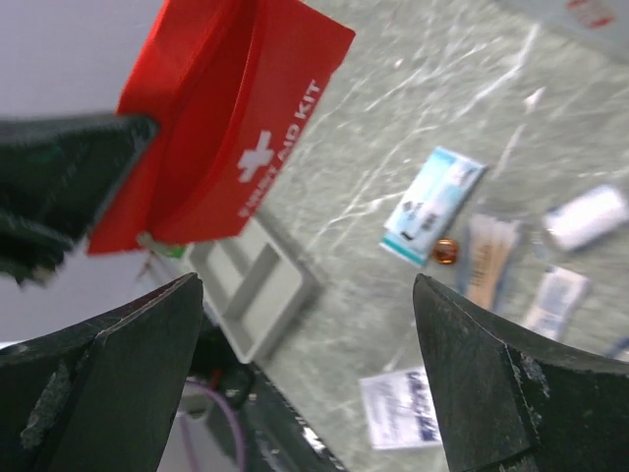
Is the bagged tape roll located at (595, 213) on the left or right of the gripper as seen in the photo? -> Right.
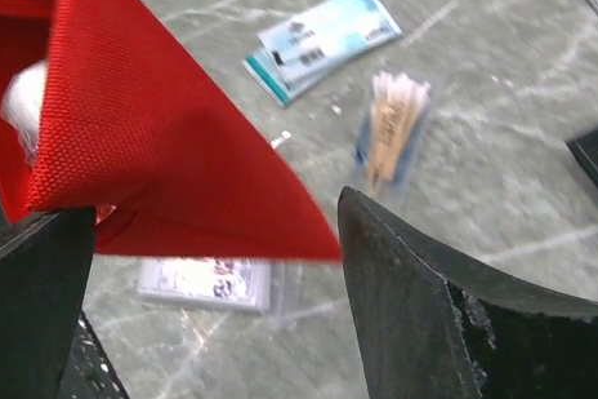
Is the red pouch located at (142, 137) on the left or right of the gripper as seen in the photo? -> Left.
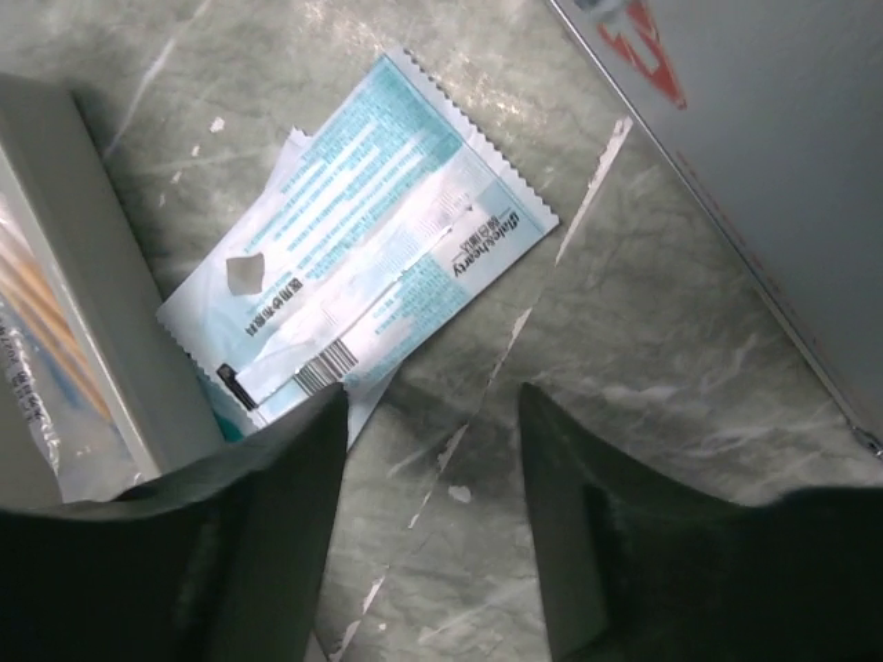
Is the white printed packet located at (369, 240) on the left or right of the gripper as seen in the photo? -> Left.
